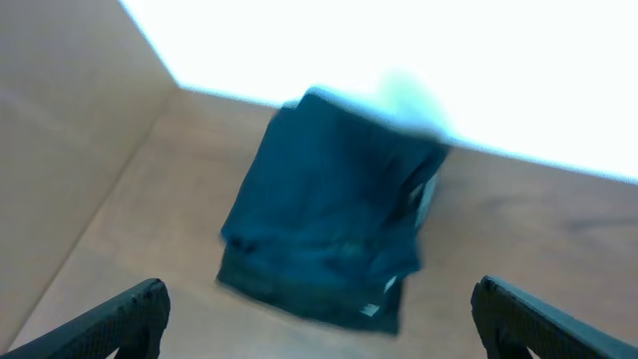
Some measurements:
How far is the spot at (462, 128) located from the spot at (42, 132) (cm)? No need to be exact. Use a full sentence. distance from the spot at (462, 128) to the spot at (42, 132) is roughly 60 centimetres
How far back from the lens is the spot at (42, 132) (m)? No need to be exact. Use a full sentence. From where the picture was taken, the spot at (42, 132) is about 0.43 metres away.
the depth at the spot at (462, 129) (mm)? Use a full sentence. From where the picture was taken, the spot at (462, 129) is about 500 millimetres away.
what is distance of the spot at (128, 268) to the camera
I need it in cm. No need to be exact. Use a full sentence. Seen from the camera, the spot at (128, 268) lies at a depth of 50 centimetres.
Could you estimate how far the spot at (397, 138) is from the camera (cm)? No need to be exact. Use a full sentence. Looking through the camera, the spot at (397, 138) is about 48 centimetres away.
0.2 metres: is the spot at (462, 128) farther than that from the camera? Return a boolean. True
